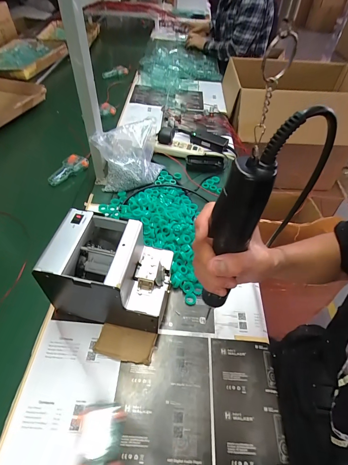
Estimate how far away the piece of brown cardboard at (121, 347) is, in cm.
44.7
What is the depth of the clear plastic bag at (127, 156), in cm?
70.0
